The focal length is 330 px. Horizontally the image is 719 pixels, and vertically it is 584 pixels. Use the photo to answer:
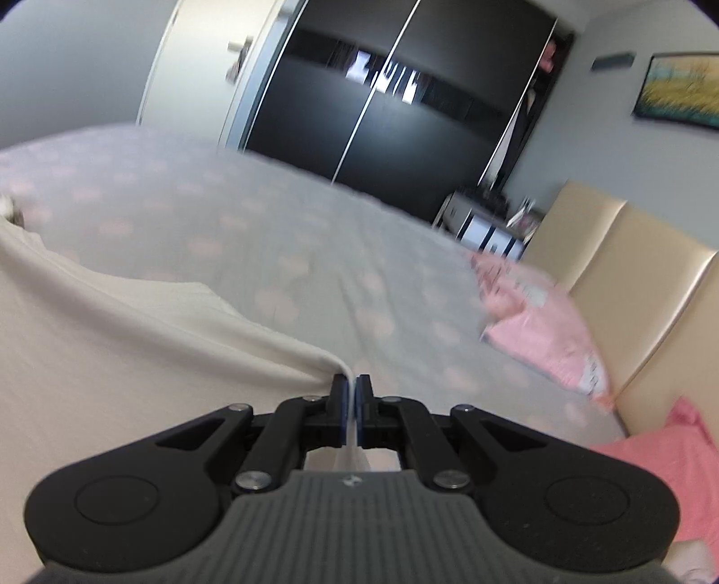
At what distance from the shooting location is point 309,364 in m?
0.158

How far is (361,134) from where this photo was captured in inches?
79.01

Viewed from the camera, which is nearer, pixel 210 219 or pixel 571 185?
pixel 210 219

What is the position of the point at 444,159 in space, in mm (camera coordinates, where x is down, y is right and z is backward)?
(-945, 594, -2030)

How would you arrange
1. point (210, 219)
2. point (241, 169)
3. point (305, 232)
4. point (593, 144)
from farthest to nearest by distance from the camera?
point (593, 144)
point (241, 169)
point (305, 232)
point (210, 219)

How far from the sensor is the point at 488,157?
6.527ft

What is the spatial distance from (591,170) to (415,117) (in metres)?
1.168

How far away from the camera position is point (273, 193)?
94.6cm

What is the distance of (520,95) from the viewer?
5.745 feet

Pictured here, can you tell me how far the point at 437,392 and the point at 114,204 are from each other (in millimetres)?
693

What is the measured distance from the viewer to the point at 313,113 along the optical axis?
1961 mm

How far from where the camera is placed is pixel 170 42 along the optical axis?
164.1 cm

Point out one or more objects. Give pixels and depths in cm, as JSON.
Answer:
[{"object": "padded headboard", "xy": [629, 279], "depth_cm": 78.1}, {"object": "dark wardrobe", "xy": [404, 112], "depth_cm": 191.1}, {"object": "pink pillow", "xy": [539, 328], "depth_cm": 76.3}]

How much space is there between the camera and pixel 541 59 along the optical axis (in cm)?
160.7

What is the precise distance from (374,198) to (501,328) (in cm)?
165.6

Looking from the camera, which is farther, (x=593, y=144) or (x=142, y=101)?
(x=142, y=101)

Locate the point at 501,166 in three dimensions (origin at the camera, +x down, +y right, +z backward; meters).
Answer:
(-0.928, 1.005, -2.012)

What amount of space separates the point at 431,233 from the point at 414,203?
97.3cm
